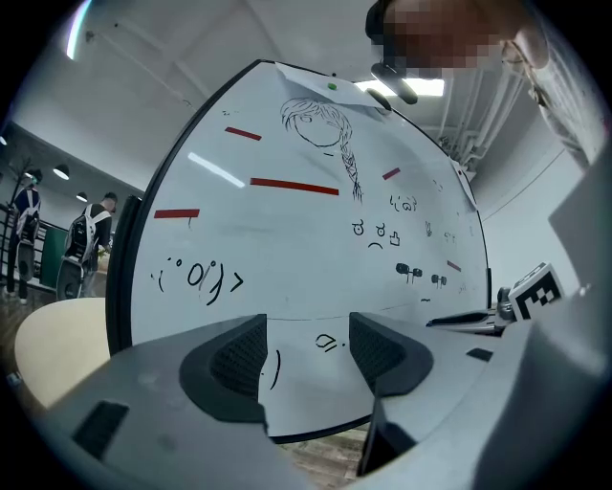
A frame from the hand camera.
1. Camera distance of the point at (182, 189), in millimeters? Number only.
144
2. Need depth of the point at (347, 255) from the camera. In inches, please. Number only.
7.6
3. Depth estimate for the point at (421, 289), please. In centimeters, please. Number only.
22.8
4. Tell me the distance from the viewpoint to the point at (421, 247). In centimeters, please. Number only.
24.9
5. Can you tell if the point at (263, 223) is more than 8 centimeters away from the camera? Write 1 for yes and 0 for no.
1
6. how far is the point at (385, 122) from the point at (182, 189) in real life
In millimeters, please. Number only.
531
